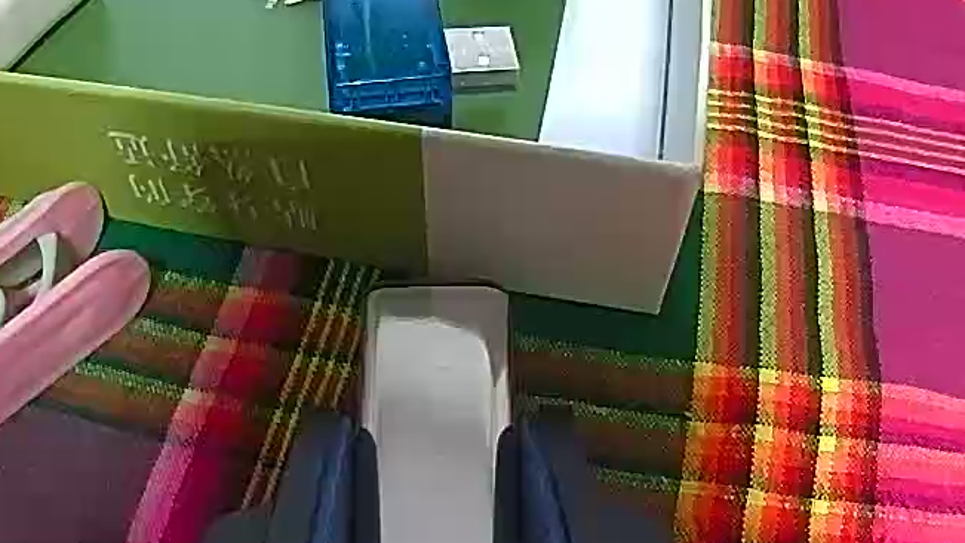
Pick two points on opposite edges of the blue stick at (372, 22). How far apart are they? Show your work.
True size ≈ 2.2 cm
Opposite edges: (323, 26), (441, 18)
Apparent size = sqrt((441 - 323)^2 + (26 - 18)^2) = 118 px
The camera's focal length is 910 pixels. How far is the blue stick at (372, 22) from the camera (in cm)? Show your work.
Depth = focal length * true size / apparent size = 910 * 2.2 / 118 = 17.0 cm
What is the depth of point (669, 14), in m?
0.185
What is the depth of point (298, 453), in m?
0.107
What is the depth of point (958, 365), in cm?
13.1
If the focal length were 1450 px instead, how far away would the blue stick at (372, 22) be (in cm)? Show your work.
Depth = focal length * true size / apparent size = 1450 * 2.2 / 118 = 27.0 cm
